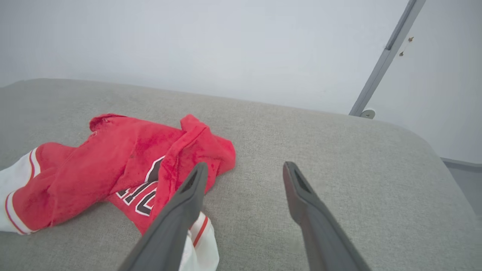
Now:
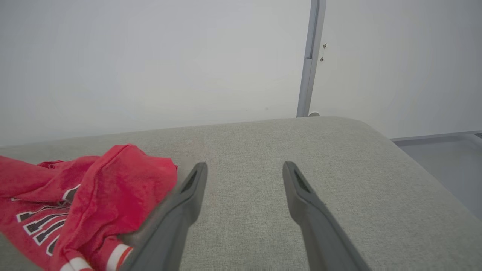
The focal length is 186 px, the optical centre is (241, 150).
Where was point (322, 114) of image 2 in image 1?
[378, 114]
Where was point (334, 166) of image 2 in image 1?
[384, 187]
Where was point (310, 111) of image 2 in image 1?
[366, 107]
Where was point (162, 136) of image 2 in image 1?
[214, 106]
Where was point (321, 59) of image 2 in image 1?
[401, 54]
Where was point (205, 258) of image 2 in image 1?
[244, 243]
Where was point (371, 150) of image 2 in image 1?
[426, 179]
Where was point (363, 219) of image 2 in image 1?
[398, 251]
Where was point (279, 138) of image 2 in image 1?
[332, 139]
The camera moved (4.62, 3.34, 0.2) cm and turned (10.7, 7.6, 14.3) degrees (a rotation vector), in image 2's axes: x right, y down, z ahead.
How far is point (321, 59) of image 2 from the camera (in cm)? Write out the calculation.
Same point in image 1: (401, 54)
Lens distortion: too large to triangulate
Depth by eye ≈ 59.3 cm
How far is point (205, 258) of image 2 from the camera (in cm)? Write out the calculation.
Same point in image 1: (244, 243)
Lens distortion: small
Without the rotation = (244, 243) rotated by (-10.7, -7.6, -14.3) degrees = (249, 290)
Disparity in x = 249 - 205 = 44 px
Pixels from centre = 249 - 241 = 8 px
Depth = (focal length × move right - pixels from centre × move ahead) / disparity = (186 × 4.62 - 8 × 0.2) / 44 = (859.32 - 1.6) / 44 = 857.72 / 44 = 19.5 cm
